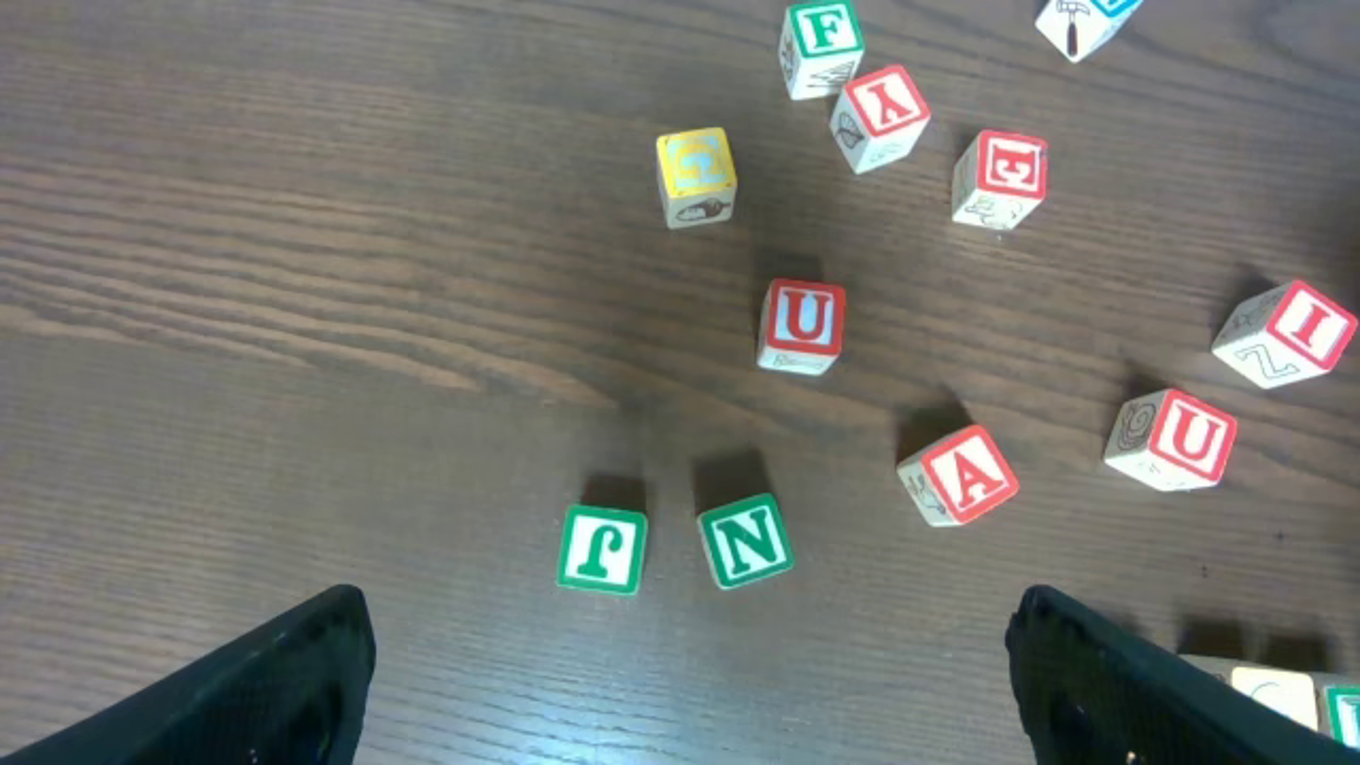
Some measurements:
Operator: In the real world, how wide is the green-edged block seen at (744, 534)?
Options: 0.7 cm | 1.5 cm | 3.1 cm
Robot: 3.1 cm
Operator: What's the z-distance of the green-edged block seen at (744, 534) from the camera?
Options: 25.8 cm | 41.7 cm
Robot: 25.8 cm
